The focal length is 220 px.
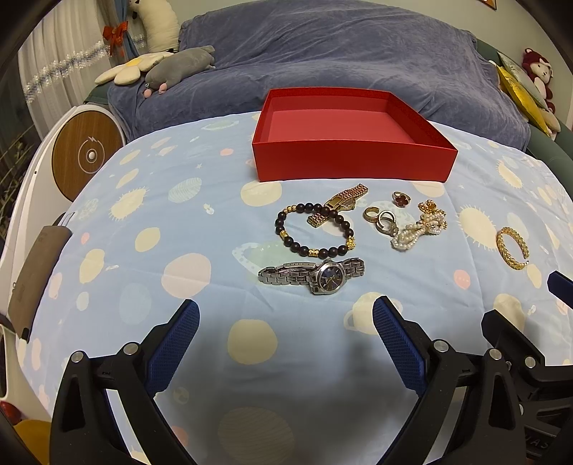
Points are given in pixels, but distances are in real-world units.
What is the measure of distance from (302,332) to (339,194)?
0.451 feet

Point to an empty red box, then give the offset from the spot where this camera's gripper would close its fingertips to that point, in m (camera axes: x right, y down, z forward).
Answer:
[352, 166], offset (0.070, -0.115, 0.093)

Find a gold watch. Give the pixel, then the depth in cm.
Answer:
(338, 207), 20.5 cm

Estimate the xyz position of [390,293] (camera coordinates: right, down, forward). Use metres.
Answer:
(0.077, 0.040, 0.151)

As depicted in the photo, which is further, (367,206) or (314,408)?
(367,206)

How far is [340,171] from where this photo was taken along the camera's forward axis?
22.9cm

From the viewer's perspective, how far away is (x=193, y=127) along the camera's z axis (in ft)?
1.264

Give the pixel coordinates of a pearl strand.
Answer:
[419,231]

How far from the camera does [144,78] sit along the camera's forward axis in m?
0.752

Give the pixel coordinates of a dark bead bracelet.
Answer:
(315, 231)

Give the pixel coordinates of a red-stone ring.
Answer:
[400, 198]

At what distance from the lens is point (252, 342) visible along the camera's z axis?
0.452ft

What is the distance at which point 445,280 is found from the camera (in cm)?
15.0

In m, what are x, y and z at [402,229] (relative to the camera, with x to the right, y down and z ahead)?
(0.107, -0.011, 0.188)

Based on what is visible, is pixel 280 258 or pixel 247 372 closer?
pixel 247 372

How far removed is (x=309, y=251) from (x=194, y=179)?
18.6 cm

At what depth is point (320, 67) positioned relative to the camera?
27.62 inches

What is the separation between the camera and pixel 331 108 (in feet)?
1.225

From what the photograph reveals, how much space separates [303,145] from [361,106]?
267 mm

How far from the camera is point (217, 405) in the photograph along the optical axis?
10.9 centimetres

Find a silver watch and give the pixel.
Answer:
[315, 274]

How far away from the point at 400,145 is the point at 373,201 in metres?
0.070

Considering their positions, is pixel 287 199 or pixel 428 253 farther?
pixel 287 199
